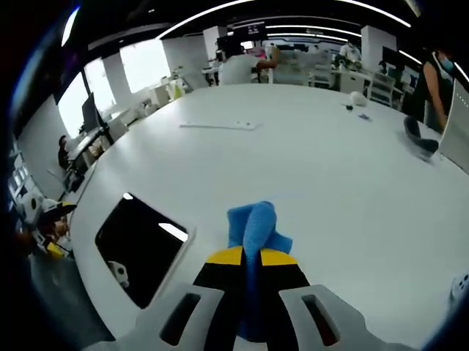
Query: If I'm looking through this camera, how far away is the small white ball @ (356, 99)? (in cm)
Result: 47.7 centimetres
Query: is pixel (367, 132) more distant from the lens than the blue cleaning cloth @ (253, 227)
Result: yes
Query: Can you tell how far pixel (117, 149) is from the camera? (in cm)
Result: 52.0 centimetres
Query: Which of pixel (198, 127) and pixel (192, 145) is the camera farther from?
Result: pixel (198, 127)
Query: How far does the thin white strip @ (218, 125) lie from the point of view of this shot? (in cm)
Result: 44.5 centimetres
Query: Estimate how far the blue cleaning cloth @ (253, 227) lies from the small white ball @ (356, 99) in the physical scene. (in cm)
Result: 72.2 centimetres
